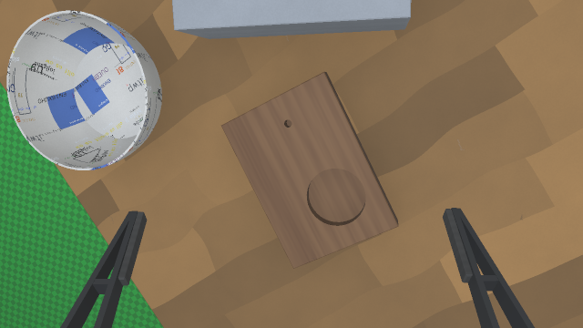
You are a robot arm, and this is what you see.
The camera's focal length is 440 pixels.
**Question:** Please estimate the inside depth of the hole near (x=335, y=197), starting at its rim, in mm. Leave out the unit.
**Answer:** 7

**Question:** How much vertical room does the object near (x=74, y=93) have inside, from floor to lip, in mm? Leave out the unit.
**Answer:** 40

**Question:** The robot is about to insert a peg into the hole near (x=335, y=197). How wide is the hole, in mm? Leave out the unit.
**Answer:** 36

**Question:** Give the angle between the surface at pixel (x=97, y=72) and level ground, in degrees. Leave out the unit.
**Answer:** 0

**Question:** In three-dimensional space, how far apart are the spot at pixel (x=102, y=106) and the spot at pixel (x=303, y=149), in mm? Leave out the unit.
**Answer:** 140

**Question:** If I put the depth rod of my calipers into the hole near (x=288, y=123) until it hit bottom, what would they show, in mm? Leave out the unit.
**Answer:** 7

